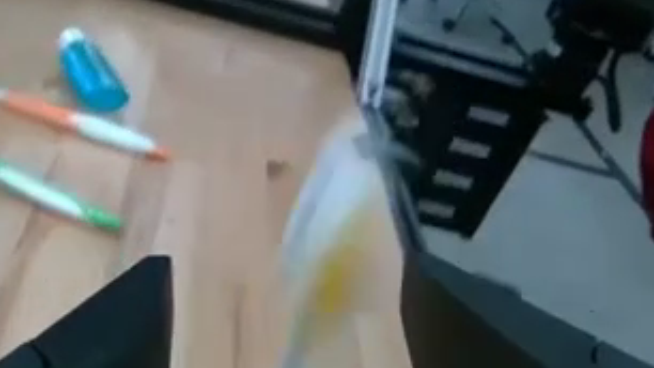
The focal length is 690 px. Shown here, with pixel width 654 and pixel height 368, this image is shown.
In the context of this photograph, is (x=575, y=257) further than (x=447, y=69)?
Yes

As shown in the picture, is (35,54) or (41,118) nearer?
(41,118)

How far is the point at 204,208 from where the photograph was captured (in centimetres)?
43.4

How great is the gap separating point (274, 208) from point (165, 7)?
0.32 m

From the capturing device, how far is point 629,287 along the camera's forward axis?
2.40 metres

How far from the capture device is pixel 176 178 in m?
0.45

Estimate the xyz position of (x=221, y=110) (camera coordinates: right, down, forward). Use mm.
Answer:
(-86, -59, 547)

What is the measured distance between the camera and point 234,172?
1.572ft

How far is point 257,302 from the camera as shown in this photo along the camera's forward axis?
381 millimetres

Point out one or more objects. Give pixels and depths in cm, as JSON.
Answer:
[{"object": "blurred white-and-orange toothbrush", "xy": [325, 268], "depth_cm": 42.9}]

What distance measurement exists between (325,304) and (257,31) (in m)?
0.40

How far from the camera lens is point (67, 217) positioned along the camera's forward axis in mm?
378

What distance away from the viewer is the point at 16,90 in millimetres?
466

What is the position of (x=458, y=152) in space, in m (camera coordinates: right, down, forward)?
(0.144, -0.036, 0.816)

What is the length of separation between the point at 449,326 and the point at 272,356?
27.4 cm

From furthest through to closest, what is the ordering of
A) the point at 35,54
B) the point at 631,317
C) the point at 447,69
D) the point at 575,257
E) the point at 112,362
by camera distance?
1. the point at 575,257
2. the point at 631,317
3. the point at 447,69
4. the point at 35,54
5. the point at 112,362

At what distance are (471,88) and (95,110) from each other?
1.454 feet

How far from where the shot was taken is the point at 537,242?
244.5 centimetres
